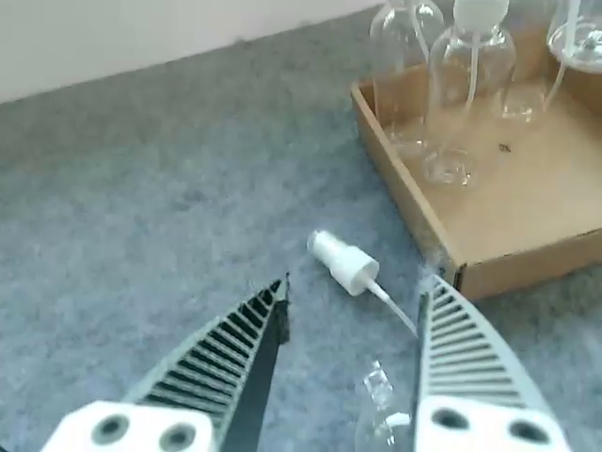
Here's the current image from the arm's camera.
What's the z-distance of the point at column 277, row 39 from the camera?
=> Around 16.3 inches
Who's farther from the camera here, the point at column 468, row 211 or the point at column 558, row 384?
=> The point at column 468, row 211
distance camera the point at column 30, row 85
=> Around 17.2 inches
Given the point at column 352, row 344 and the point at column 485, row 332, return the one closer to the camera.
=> The point at column 485, row 332
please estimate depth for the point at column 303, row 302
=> Around 9.5 inches
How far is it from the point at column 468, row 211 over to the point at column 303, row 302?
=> Around 4.4 inches
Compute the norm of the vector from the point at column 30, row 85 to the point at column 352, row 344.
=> Around 16.8 inches
